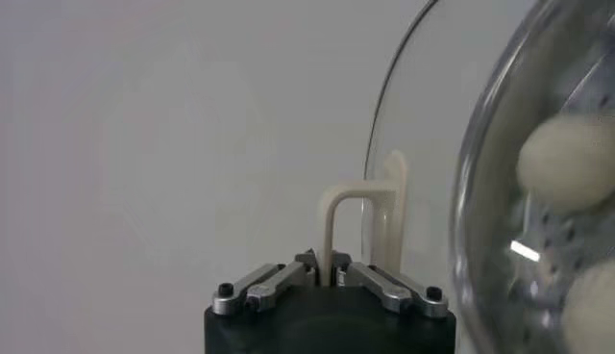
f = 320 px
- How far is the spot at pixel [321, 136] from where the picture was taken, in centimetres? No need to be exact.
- 50 cm
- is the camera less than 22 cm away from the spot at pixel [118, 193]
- no
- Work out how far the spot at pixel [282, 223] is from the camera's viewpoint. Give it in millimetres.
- 538 mm
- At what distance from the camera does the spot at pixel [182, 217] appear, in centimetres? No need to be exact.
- 53 cm
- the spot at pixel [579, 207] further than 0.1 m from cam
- yes
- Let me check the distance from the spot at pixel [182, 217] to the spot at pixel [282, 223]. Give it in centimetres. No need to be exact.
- 17 cm
